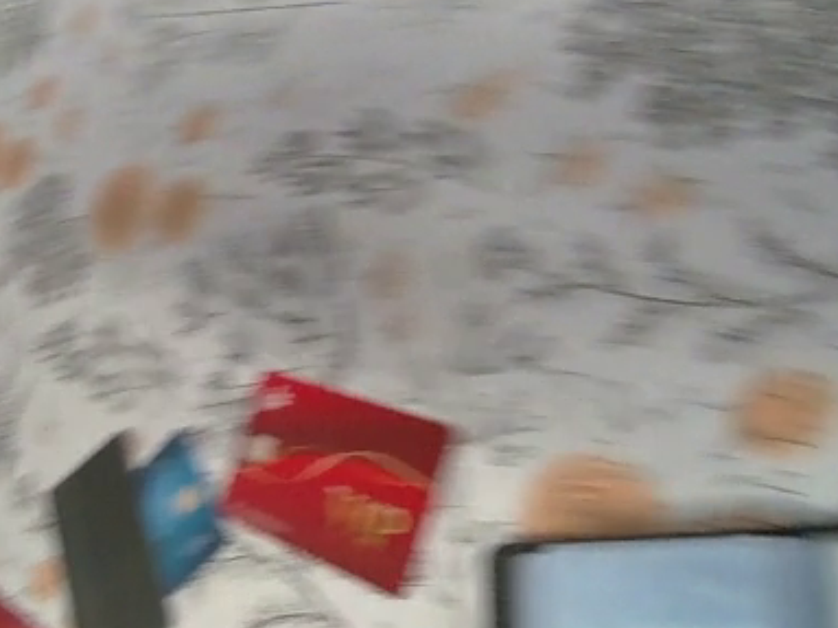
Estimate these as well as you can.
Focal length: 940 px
Input: Along the camera's left-right direction, which way would the blue VIP card at pixel (178, 504) have to move to get closer to the red card at pixel (340, 456): left or right?
Output: Right
Input: The gripper is over the red card at pixel (340, 456) and must go to the blue VIP card at pixel (178, 504). Which way across the image should it move, left or right?
Output: Left
Input: If a waterline drawn on the image rose steadily from its bottom edge, which of the black VIP card at pixel (119, 613) or the red card at pixel (340, 456) would it reach first?
Output: The black VIP card
Input: Does dragging the black VIP card at pixel (119, 613) leftward take it away from the middle of the image?
Output: Yes
